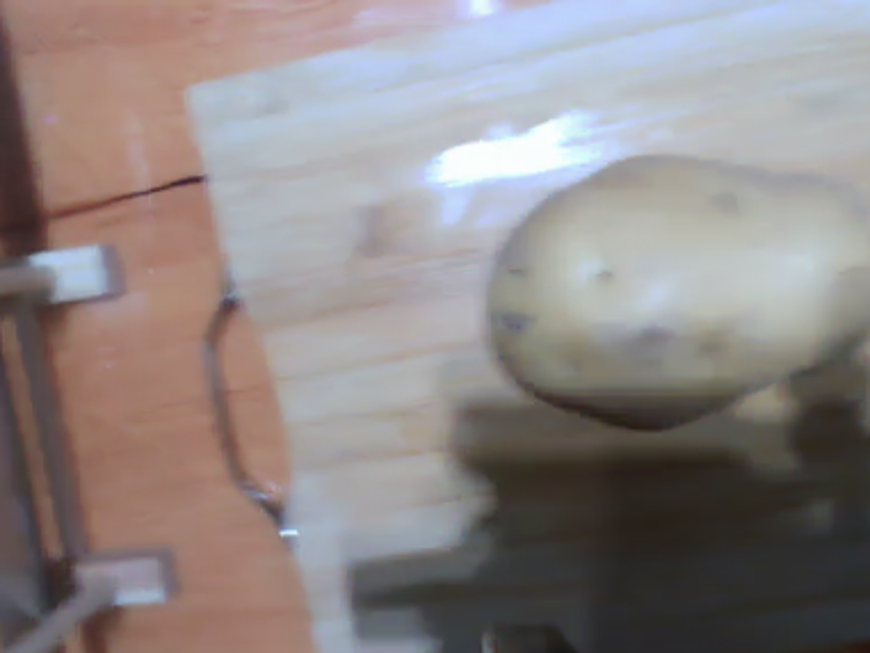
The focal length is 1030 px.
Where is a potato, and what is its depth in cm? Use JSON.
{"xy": [695, 281], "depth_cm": 30.7}
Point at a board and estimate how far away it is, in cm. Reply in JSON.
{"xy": [487, 512], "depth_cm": 38.7}
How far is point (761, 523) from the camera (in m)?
0.374
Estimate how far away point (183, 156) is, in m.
0.398
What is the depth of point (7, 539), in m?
0.361
